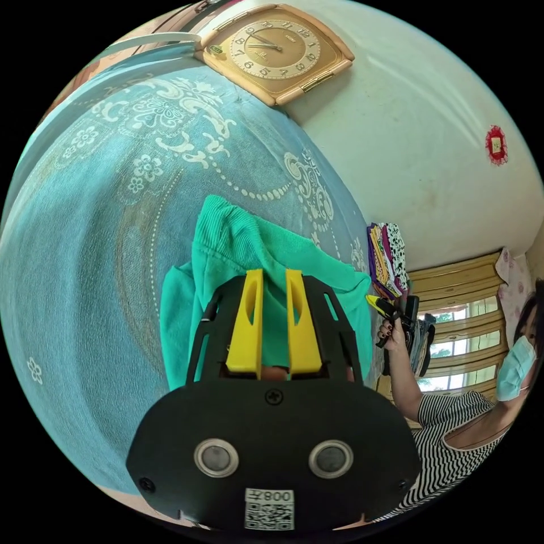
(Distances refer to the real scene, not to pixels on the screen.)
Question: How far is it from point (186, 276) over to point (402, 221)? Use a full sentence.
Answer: Point (402, 221) lies at a distance from point (186, 276) of about 140.2 cm.

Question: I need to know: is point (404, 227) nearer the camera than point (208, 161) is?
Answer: No.

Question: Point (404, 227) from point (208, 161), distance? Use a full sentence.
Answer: A string stretched from point (404, 227) to point (208, 161) would measure 142.8 cm.

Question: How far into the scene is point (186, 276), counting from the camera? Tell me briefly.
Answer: Point (186, 276) is at a depth of 15.6 cm.

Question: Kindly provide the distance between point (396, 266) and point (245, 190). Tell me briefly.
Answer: As the crow flies, point (396, 266) to point (245, 190) is 90.5 cm.

